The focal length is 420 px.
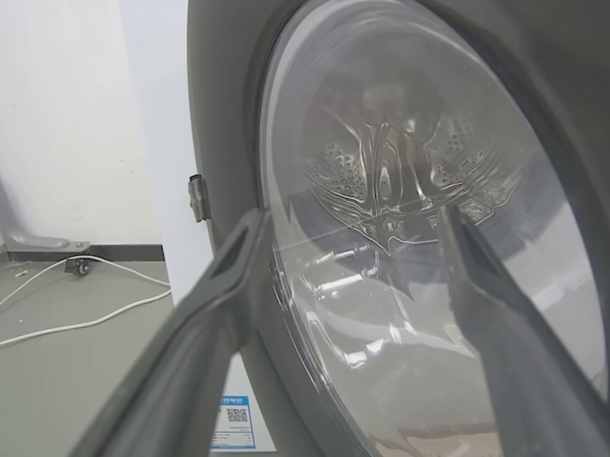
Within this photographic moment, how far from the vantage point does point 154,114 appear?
17.25 inches

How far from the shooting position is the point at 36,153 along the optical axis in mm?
1113

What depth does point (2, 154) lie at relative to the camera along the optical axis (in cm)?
112.6

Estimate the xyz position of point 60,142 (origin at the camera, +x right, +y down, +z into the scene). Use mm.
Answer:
(-595, -212, 1093)

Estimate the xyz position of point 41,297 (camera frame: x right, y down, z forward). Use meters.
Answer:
(-0.647, 0.170, 1.138)

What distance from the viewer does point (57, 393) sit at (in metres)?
0.85

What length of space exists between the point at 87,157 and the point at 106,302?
360 millimetres

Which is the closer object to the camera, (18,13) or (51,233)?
(18,13)

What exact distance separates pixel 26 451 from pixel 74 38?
0.81m

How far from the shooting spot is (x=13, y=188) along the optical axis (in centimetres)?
116.9

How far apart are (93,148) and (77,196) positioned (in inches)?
5.95

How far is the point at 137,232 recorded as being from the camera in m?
1.20

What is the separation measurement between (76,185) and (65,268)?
0.24m

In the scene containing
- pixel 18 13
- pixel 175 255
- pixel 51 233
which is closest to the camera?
pixel 175 255

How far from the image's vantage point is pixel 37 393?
2.807ft

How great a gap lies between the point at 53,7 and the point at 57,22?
3.2cm

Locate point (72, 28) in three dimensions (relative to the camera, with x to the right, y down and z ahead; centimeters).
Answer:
(-50.9, -44.0, 95.2)

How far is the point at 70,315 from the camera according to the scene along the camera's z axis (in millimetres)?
1062

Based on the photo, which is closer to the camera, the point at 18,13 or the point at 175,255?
the point at 175,255

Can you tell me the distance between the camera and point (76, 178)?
1.14 m

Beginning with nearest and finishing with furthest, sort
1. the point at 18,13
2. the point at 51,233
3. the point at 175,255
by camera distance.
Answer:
1. the point at 175,255
2. the point at 18,13
3. the point at 51,233

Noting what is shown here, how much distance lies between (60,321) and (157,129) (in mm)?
784
